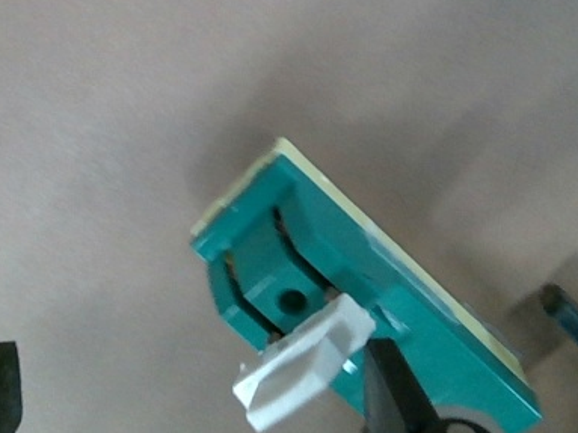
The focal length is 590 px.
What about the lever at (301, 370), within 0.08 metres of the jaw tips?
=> yes
